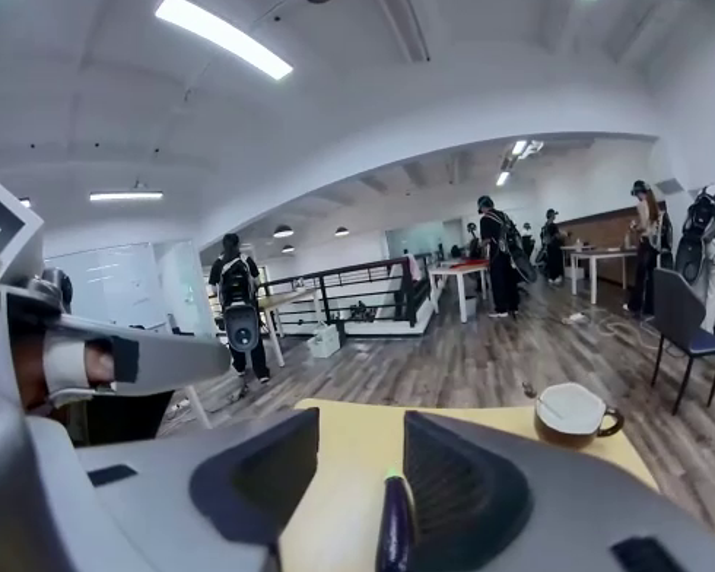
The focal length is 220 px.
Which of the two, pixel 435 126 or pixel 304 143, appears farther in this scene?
pixel 304 143

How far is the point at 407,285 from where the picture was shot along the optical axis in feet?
9.227

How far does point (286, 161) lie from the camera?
3280mm

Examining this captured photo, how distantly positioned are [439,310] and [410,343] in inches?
57.66

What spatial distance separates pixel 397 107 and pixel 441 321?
305.5cm

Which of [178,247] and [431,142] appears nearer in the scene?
[431,142]

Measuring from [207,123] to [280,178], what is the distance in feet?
5.366

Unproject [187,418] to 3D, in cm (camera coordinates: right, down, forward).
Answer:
(-163.4, 122.4, 158.1)

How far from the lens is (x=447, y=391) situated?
1487 mm

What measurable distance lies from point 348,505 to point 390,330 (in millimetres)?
2785

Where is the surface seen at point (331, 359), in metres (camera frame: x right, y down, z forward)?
(-0.312, 0.888, 2.550)

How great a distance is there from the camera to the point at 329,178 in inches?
118.35

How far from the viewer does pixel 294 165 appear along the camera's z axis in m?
3.233

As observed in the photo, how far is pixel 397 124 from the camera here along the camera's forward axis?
2.493 metres

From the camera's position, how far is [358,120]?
269.4 centimetres

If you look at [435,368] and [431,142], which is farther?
[431,142]

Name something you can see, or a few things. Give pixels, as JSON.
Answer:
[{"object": "dark chair", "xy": [682, 324]}, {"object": "cup", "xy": [572, 413]}]

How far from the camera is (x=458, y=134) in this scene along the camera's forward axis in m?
2.206
